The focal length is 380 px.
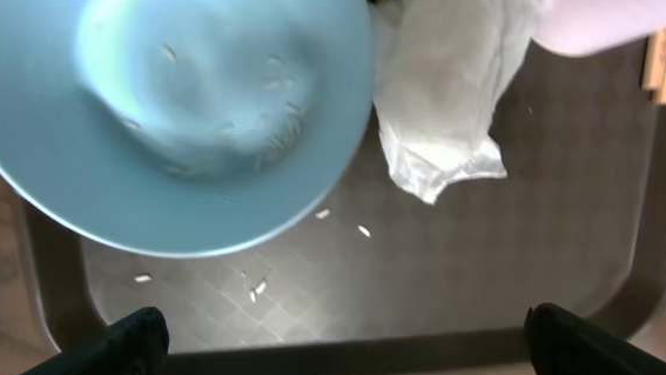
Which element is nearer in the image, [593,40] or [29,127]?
[29,127]

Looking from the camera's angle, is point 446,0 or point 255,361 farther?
point 255,361

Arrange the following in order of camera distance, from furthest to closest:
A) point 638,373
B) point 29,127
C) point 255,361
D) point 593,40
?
1. point 255,361
2. point 593,40
3. point 29,127
4. point 638,373

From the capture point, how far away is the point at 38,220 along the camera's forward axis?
0.158m

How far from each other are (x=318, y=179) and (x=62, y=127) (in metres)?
0.094

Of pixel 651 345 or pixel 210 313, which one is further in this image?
pixel 651 345

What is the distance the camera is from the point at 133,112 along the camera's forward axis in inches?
6.17

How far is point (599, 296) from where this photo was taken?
0.661ft

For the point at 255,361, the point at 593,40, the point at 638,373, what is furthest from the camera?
the point at 255,361

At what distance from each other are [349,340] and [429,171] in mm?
95

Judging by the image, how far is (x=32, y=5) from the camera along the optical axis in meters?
0.126

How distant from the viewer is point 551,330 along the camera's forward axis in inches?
3.30

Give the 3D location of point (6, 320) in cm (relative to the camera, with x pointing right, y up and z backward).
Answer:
(-14.6, -5.9, -17.4)

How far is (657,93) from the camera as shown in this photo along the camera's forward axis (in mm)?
176

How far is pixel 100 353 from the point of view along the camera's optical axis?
72 mm

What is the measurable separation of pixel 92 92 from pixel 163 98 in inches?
1.03

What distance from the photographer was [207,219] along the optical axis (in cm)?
14.4

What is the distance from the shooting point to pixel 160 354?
9.4 centimetres

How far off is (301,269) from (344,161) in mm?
76

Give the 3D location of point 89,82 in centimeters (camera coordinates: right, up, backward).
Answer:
(-9.4, 4.1, -15.1)

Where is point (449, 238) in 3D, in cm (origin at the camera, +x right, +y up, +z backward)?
(5.7, -2.5, -18.5)

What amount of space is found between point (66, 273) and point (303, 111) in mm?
123

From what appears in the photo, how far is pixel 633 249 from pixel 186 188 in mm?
228
